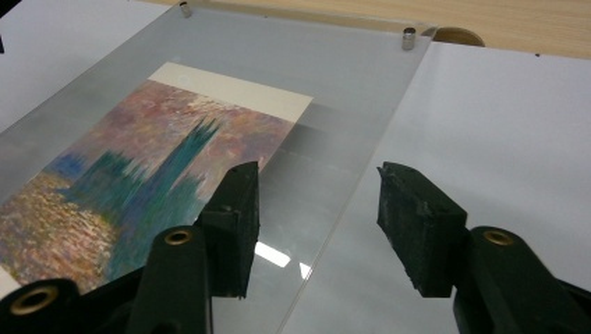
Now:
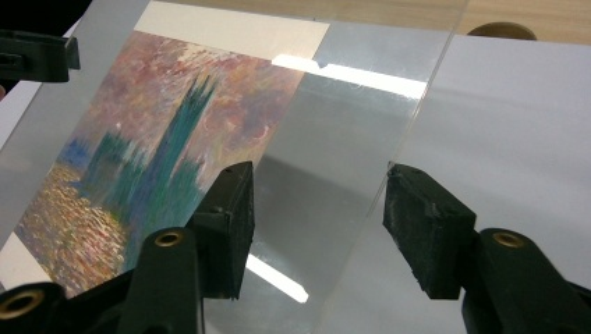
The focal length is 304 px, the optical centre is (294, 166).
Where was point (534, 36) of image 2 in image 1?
[482, 42]
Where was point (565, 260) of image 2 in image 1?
hidden
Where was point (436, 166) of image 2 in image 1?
hidden
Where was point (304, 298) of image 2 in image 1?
hidden
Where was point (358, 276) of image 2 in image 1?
[303, 294]
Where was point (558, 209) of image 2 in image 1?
[505, 218]
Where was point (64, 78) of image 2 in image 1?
moved
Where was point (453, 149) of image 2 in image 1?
[404, 156]
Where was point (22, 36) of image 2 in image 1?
moved
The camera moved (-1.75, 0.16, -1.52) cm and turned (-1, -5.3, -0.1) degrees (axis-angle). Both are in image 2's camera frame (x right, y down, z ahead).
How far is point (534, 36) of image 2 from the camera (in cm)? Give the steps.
Same point in image 1: (482, 42)
Lens distortion: small
With the camera's turn undone = (482, 42) rotated by (1, 5.3, 0.1) degrees = (525, 28)
Shift in x = 525 − 534 = -9 px, too small to triangulate
Depth ≈ 22.3 cm
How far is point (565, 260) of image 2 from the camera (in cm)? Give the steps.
Same point in image 1: hidden, so can't triangulate
Depth ≈ 14.5 cm
